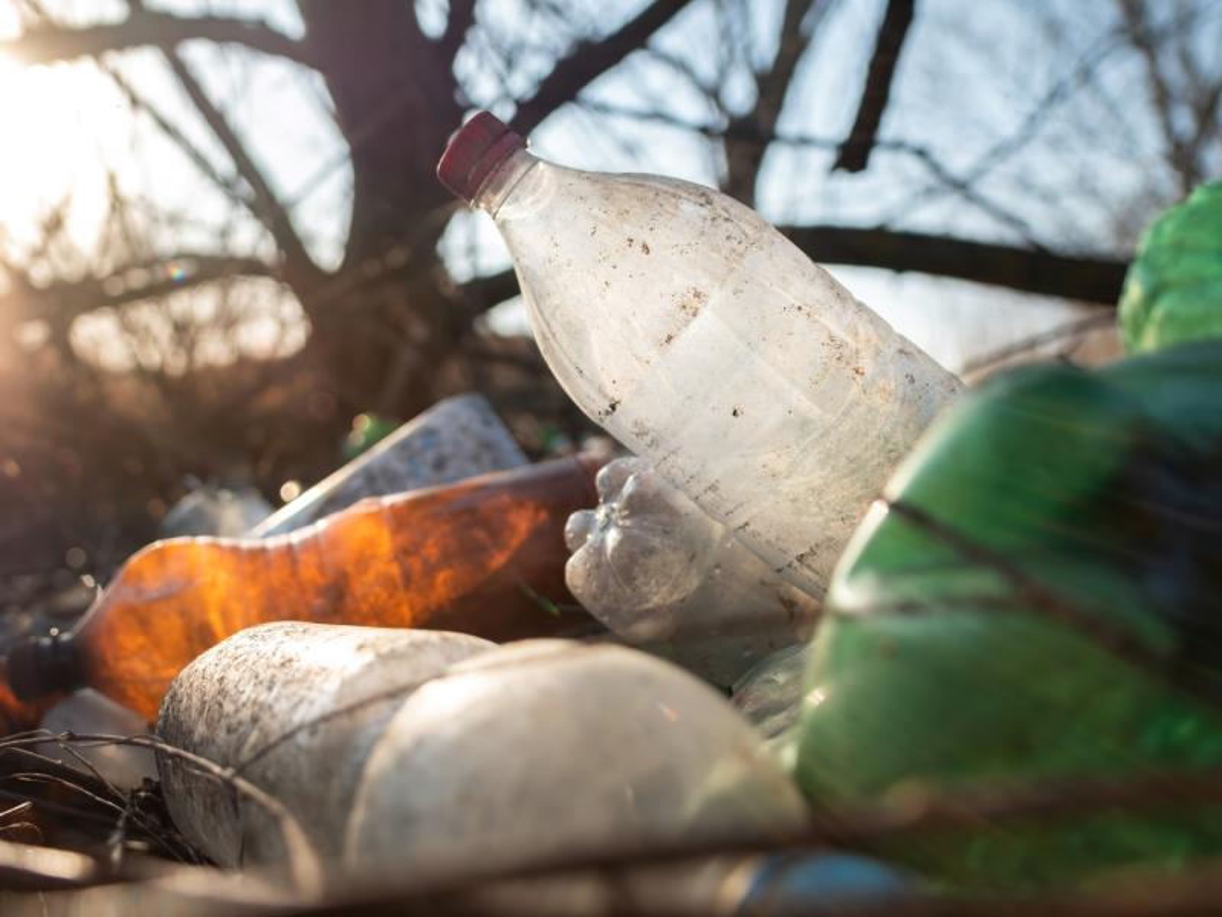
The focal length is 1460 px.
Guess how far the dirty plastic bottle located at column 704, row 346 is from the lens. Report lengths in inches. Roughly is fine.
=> 21 inches
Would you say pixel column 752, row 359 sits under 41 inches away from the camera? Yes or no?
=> Yes
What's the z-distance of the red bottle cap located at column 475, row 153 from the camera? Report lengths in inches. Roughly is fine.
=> 20 inches
